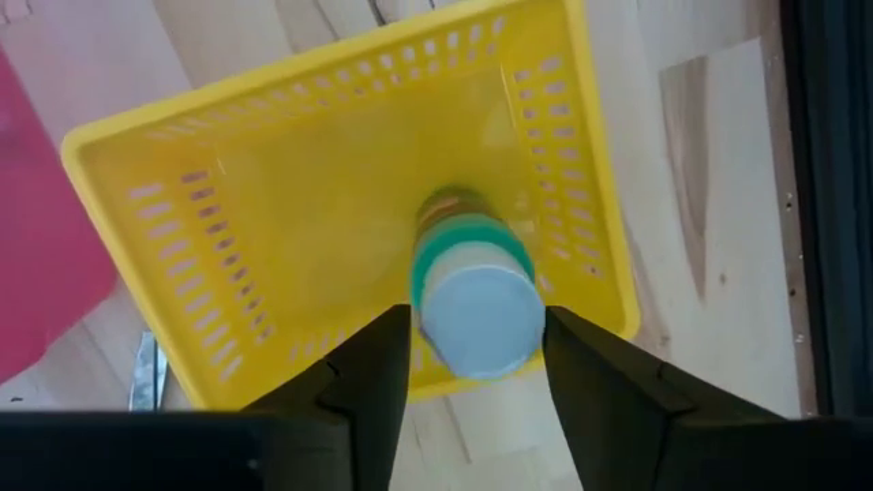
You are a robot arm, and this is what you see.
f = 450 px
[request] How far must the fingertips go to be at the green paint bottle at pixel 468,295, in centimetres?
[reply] 1.7 centimeters
